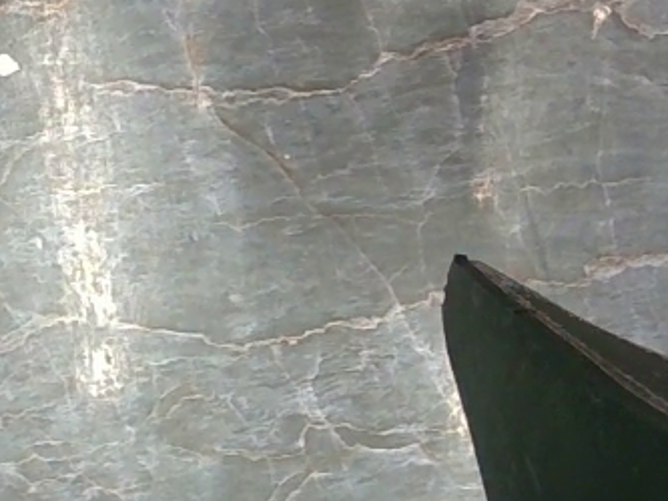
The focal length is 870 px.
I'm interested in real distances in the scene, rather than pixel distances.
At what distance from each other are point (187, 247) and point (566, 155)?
4.15 inches

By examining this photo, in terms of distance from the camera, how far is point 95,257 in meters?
0.247

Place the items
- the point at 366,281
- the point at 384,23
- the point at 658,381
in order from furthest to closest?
the point at 366,281 > the point at 384,23 > the point at 658,381

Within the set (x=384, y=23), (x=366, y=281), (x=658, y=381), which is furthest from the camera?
(x=366, y=281)

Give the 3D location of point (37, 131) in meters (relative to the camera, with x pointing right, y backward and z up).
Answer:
(-0.085, -0.236, 0.034)

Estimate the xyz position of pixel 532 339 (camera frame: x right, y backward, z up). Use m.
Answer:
(0.025, -0.116, -0.011)

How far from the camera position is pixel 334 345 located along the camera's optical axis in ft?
0.831

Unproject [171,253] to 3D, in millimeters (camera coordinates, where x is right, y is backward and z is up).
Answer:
(-47, -246, -1)

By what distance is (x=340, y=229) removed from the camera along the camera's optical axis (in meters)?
0.243

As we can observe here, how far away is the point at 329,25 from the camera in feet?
0.740

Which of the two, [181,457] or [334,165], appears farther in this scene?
[181,457]

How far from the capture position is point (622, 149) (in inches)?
9.23

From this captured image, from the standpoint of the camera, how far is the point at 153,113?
0.766 ft

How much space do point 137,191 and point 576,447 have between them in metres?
0.164

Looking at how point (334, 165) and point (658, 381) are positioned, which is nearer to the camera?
point (658, 381)

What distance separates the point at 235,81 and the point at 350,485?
125mm

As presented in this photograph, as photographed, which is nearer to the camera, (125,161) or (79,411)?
(125,161)

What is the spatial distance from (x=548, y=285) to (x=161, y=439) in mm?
122

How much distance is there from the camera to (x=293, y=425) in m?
0.262

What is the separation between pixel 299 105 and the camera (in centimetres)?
23.2

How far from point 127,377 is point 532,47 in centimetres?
14.8

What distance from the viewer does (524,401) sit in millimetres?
119
